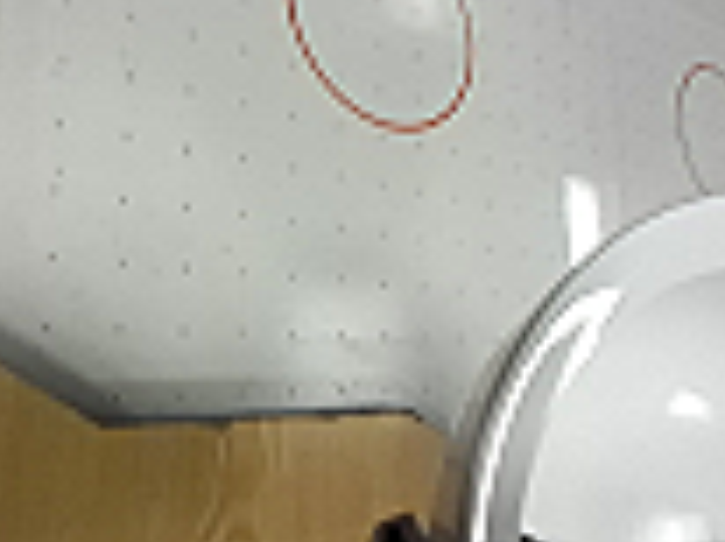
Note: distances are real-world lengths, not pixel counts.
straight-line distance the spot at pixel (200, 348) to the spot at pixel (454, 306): 14.3 centimetres
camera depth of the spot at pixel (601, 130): 44.3 centimetres
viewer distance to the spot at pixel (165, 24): 26.4 centimetres
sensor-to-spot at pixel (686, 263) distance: 13.3 centimetres
